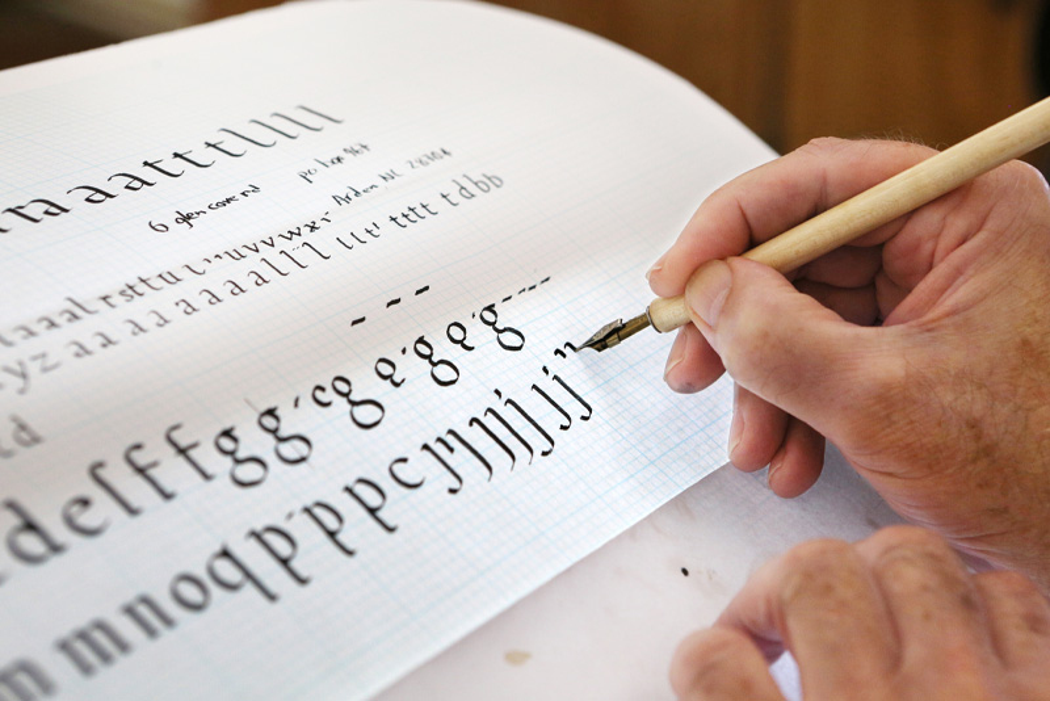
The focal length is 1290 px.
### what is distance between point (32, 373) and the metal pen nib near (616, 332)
About 0.159 m.

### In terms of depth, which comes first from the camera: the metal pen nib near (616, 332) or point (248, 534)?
Point (248, 534), it seems.

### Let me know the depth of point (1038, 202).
I'd estimate 0.368 m.

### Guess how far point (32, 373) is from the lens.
It's about 0.332 m away.

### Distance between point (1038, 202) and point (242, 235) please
Roughly 0.229 m in a straight line.

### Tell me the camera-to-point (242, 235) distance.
Estimated at 0.378 m.

